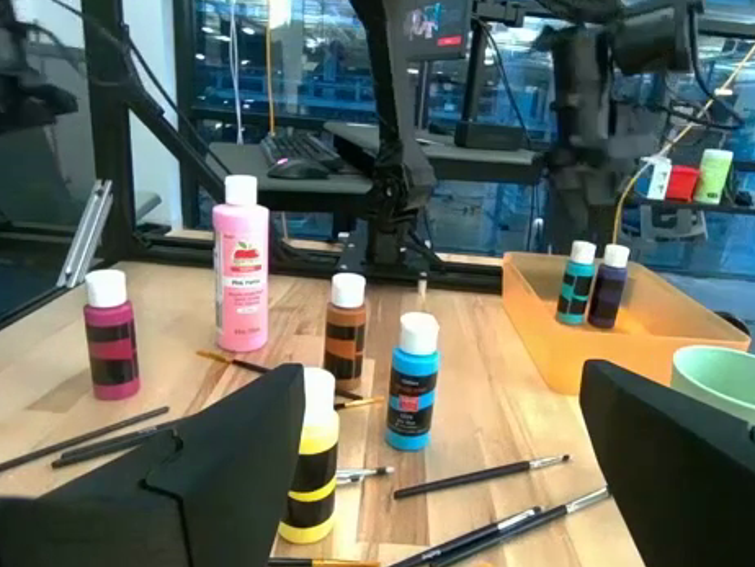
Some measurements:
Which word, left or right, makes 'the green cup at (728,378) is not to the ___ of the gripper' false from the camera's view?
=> Right.
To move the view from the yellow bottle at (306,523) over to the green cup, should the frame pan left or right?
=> Right.
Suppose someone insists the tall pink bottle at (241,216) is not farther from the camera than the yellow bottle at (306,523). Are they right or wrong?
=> Wrong.
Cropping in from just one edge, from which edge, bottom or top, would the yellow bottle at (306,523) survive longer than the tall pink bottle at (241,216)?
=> Top.
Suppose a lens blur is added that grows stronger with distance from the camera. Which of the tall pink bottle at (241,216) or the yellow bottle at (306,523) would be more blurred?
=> The tall pink bottle.
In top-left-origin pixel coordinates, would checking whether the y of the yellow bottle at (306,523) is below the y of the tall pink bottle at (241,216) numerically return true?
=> No.
